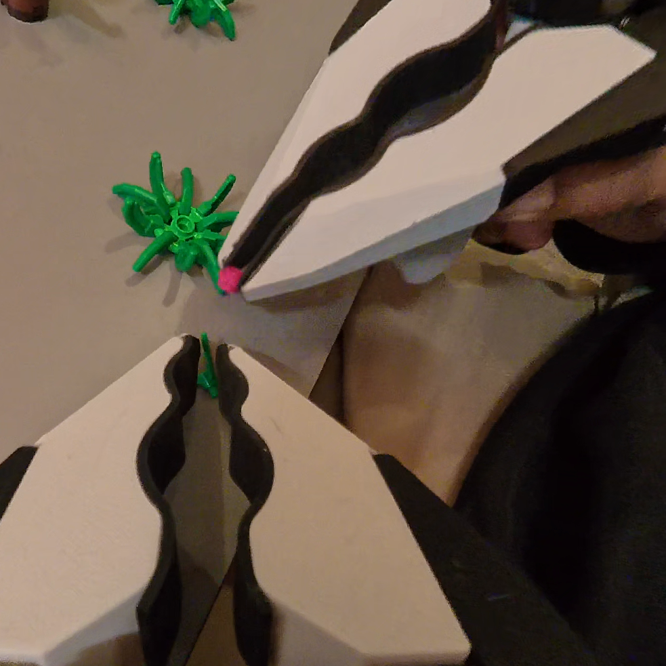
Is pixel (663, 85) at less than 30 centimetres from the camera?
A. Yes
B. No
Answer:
A.
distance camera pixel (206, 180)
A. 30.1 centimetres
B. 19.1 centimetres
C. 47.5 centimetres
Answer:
B.
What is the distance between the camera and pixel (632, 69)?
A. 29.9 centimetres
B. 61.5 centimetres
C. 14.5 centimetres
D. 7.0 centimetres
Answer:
C.
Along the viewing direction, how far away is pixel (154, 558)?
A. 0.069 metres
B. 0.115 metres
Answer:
A.
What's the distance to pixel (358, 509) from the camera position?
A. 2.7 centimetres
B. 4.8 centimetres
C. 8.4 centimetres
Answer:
C.
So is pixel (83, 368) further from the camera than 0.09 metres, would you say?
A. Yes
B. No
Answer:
A.
